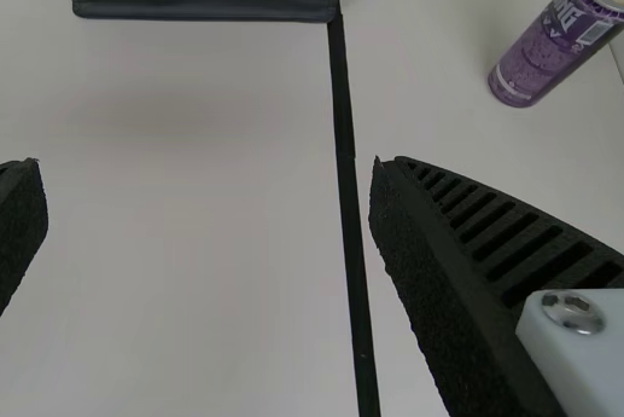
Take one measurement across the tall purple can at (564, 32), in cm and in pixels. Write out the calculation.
Physical size ≈ 5.6 cm
Edge pixels: (543, 11), (589, 57)
Size in the image = √((589 - 543)² + (57 - 11)²) = 65 px
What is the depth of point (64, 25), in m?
0.537
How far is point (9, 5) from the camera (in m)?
0.548
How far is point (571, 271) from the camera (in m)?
0.073
